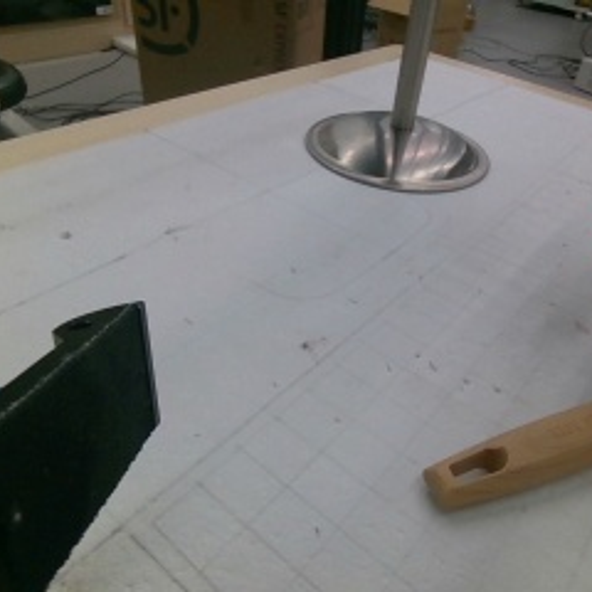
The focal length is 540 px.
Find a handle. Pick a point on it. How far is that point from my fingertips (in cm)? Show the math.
Where the fingertips would meet: pixel (401, 331), depth: about 11.4 cm
Handle: pixel (571, 440), depth: about 20.6 cm
Ahead = object depth - fingertip depth = 20.6 - 11.4 = 9.2 cm
Right of the fingertips: about 7.4 cm
Down from the fingertips: about 4.8 cm
Straight-line distance = sqrt(ahead^2 + right^2 + down^2) = sqrt(9.2^2 + 7.4^2 + 4.8^2) = 12.7 cm
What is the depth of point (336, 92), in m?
0.55
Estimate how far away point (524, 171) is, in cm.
44.5
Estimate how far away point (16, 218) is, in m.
0.30
